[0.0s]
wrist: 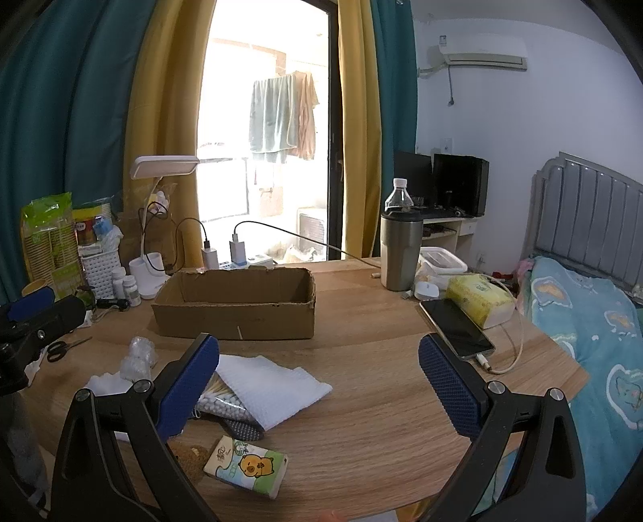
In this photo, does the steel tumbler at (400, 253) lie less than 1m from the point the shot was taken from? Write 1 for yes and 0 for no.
1
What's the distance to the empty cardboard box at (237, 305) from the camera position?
0.324m
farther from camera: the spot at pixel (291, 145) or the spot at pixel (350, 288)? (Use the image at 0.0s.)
the spot at pixel (291, 145)
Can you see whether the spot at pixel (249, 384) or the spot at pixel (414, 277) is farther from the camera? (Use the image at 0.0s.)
the spot at pixel (414, 277)
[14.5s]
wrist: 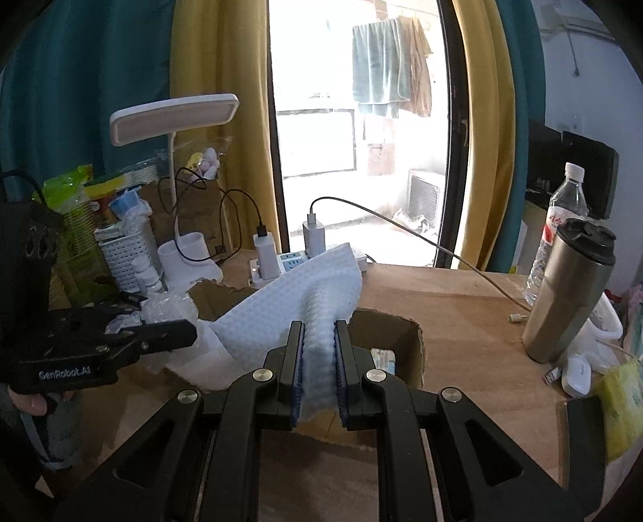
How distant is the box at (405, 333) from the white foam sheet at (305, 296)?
0.128m
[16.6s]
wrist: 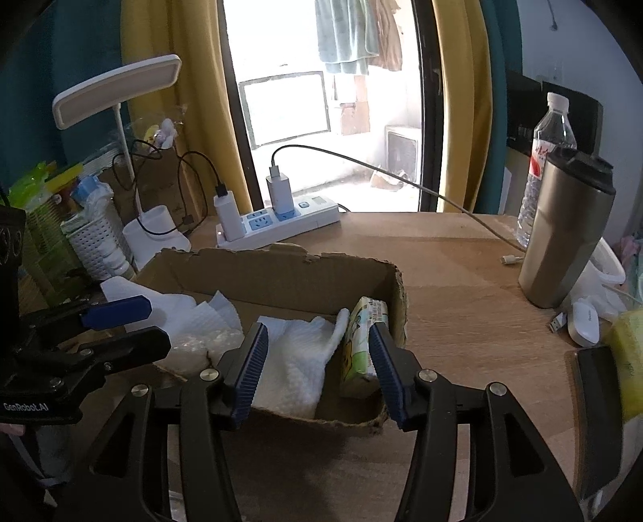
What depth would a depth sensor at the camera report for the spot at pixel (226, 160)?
0.471m
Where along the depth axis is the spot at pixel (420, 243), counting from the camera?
0.314m
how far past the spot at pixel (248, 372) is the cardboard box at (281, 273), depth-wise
0.139m
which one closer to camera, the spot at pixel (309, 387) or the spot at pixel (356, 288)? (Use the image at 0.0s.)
the spot at pixel (309, 387)
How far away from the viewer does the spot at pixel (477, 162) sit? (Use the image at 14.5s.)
0.668m
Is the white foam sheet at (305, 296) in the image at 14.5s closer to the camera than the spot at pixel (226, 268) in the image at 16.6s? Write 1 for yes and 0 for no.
1
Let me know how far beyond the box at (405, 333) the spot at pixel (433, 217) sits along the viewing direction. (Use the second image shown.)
1.417m
